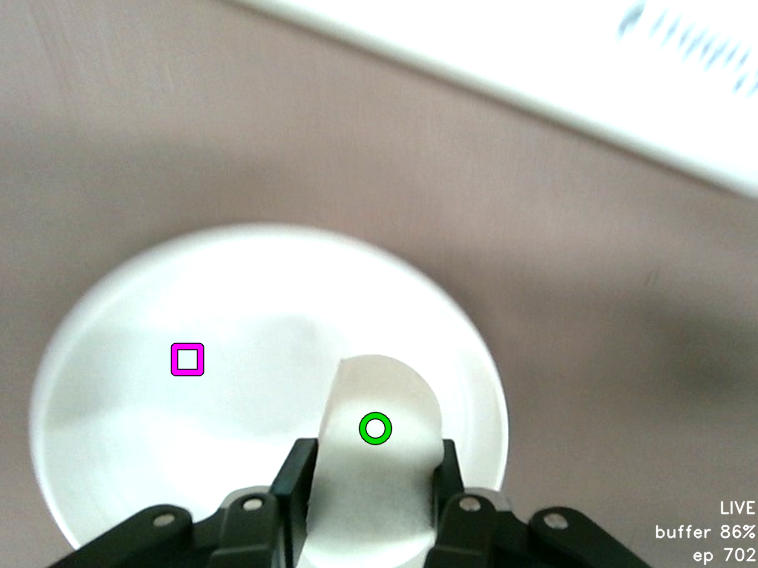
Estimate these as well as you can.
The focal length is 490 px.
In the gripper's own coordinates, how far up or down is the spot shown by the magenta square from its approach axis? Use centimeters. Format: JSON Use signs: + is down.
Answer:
{"down_cm": -3.4}
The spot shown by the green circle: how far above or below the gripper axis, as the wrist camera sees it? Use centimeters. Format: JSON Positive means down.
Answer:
{"down_cm": -3.0}
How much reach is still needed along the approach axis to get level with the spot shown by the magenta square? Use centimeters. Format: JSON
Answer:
{"answer_cm": 4.6}
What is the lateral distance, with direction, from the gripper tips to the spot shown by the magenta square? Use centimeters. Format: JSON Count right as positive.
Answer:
{"right_cm": -8.2}
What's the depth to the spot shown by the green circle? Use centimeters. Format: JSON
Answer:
{"answer_cm": 13.4}
